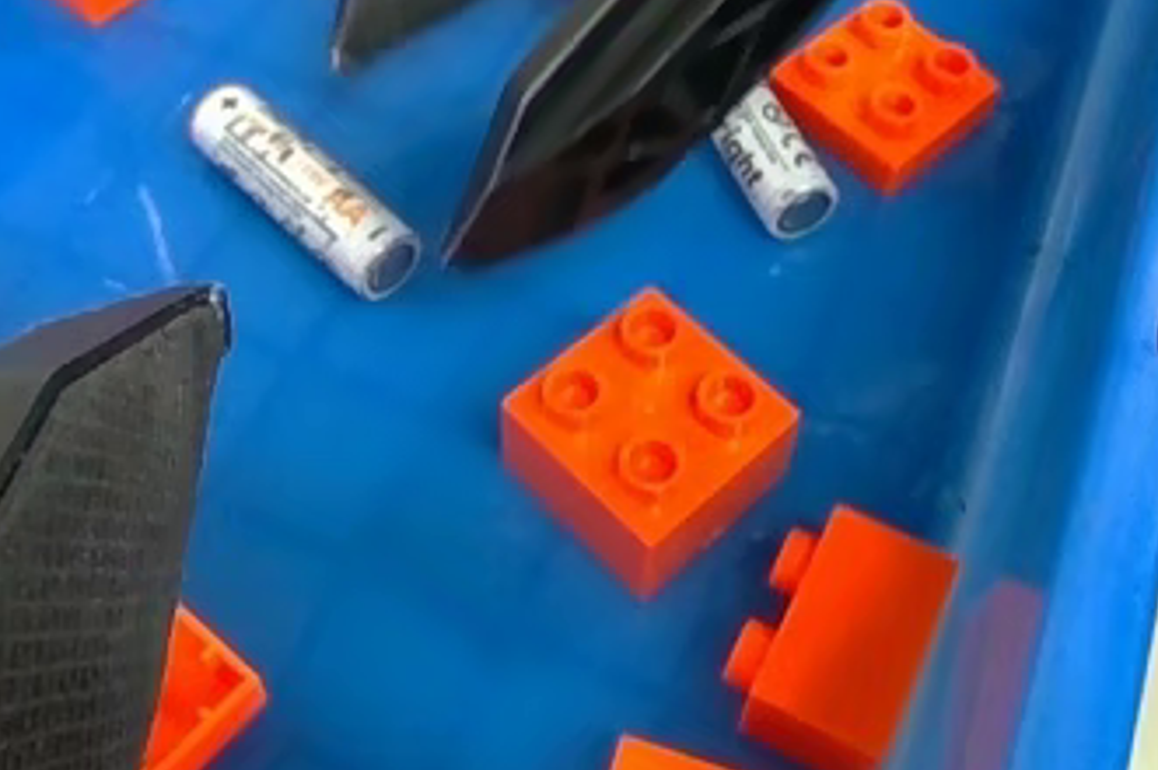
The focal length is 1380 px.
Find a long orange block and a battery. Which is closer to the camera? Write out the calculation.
Long orange block: pixel (827, 680), depth ≈ 17.2 cm
Battery: pixel (243, 138), depth ≈ 23.3 cm
Compare the depths: 17.2 < 23.3
Closer to the camera: long orange block
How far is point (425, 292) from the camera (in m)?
0.227
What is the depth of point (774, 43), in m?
0.194
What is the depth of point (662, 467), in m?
0.187
